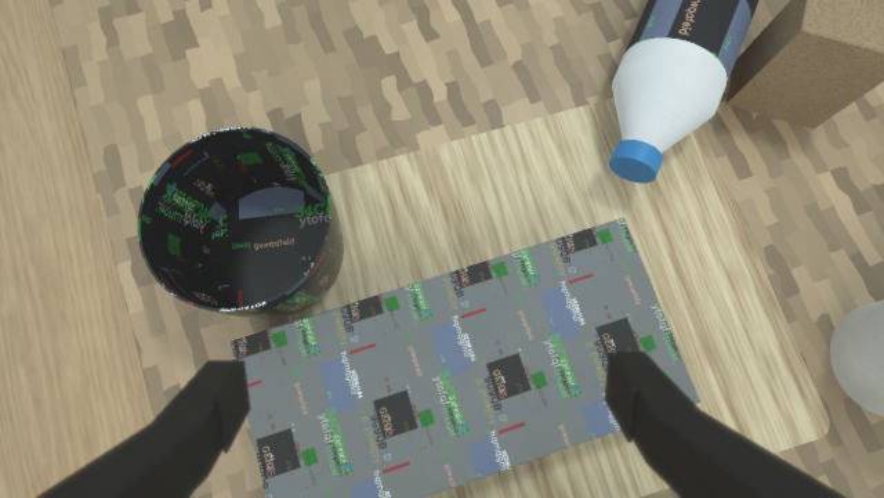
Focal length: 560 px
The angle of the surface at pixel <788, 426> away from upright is 90 degrees.
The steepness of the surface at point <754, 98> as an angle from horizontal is 90 degrees.
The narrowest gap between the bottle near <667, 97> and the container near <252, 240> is 173 mm.
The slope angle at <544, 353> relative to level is 0 degrees.
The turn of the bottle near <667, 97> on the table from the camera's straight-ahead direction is 24 degrees.
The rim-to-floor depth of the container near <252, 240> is 76 mm.
